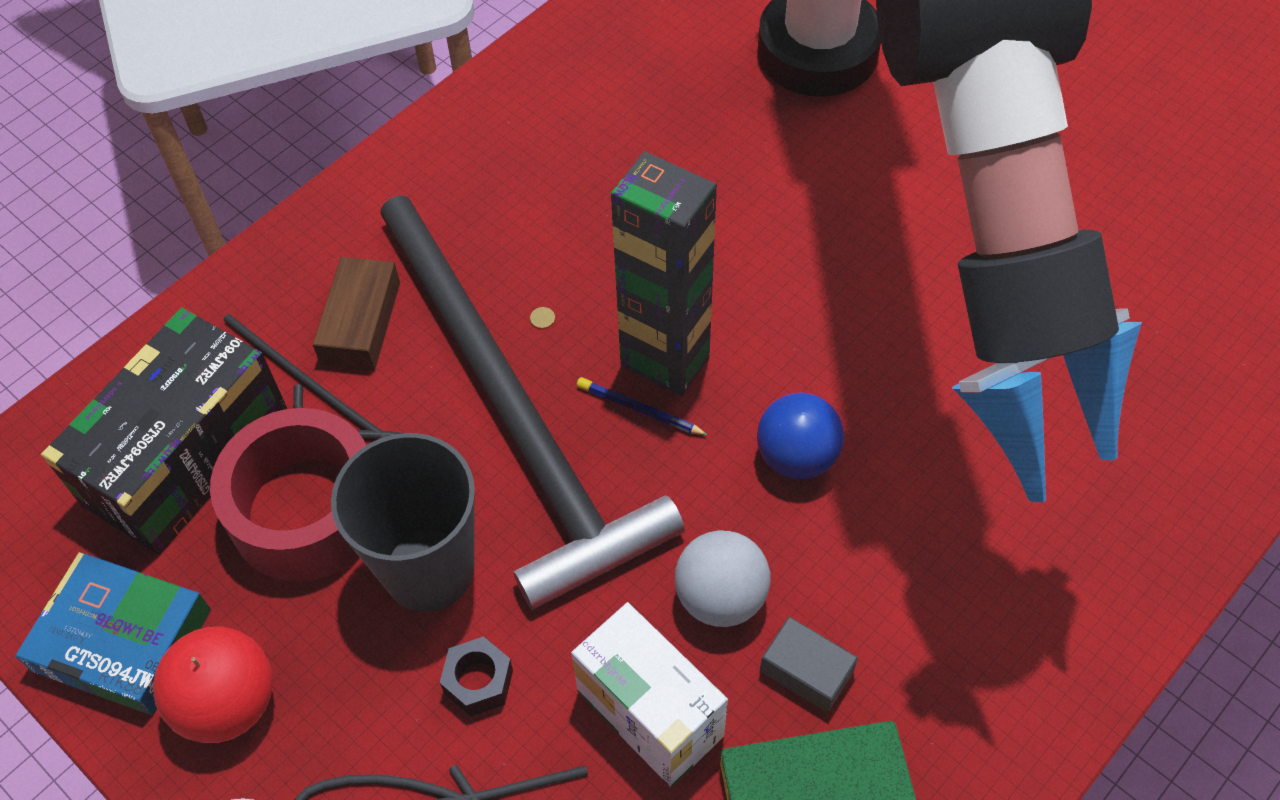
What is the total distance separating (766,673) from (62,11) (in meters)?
2.039

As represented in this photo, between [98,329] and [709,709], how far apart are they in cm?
153.2

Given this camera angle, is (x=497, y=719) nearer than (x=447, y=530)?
Yes

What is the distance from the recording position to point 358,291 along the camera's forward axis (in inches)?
38.95

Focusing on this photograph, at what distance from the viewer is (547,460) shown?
0.916 m

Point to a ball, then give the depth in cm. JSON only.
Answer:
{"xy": [800, 435], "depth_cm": 89.0}

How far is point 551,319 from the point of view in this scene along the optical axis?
39.48 inches

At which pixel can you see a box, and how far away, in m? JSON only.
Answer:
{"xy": [163, 429], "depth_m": 0.879}

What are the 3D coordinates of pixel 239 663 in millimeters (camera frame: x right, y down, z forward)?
(-233, 153, 813)

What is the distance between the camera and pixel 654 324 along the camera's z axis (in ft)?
2.994

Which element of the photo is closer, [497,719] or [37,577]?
[497,719]

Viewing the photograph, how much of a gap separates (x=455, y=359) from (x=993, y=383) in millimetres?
440

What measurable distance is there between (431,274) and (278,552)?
23.9cm

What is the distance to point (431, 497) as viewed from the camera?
2.901ft

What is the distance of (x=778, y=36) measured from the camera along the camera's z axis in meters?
1.100

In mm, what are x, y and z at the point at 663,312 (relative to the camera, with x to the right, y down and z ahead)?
(15, -56, 895)

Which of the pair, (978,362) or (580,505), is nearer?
(580,505)

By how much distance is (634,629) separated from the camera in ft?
2.650

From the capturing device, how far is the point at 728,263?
1028 mm
